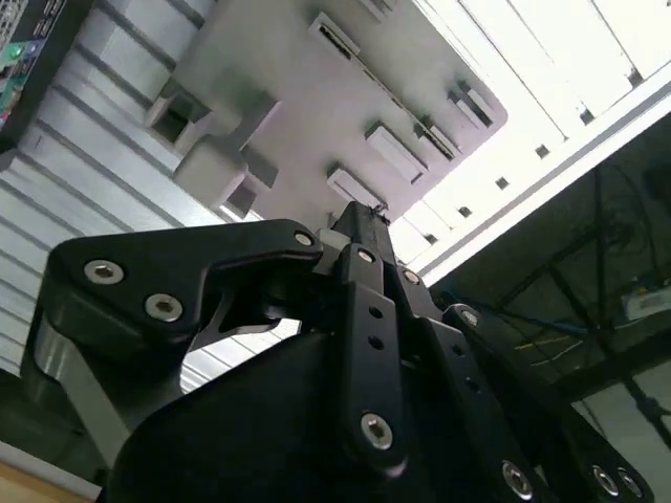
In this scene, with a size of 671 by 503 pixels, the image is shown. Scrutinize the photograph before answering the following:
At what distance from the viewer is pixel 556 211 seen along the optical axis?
1.237 metres

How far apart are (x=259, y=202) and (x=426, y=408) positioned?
31.0cm

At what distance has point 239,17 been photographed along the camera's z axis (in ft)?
0.972

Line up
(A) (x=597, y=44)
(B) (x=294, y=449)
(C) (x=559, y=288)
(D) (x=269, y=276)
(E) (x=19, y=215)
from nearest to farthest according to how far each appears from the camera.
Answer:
1. (B) (x=294, y=449)
2. (D) (x=269, y=276)
3. (A) (x=597, y=44)
4. (E) (x=19, y=215)
5. (C) (x=559, y=288)

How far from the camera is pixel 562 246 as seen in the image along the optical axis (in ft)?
4.231

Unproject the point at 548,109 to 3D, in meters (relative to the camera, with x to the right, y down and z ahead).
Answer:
(0.171, -0.111, 0.327)

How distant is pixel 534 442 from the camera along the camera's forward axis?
93mm

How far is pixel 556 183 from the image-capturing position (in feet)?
1.169

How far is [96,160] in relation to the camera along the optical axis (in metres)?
0.364

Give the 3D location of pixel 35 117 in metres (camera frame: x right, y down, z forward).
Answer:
(-0.247, -0.109, 0.339)

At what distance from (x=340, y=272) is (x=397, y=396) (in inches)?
1.69

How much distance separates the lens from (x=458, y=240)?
1.286 feet

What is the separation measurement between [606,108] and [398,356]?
34.0cm

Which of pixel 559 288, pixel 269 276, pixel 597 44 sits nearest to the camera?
pixel 269 276

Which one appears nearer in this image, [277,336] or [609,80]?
[609,80]

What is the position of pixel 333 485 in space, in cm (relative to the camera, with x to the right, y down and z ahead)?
(0.0, 3.5, 6.0)

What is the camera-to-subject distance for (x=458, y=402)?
77 mm

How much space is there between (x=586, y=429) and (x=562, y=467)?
1.4cm

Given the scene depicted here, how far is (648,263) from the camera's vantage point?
1318mm

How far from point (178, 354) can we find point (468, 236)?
1.164 ft

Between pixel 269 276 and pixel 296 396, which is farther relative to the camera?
pixel 269 276

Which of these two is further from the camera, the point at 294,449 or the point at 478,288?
the point at 478,288

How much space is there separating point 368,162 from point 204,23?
161 mm
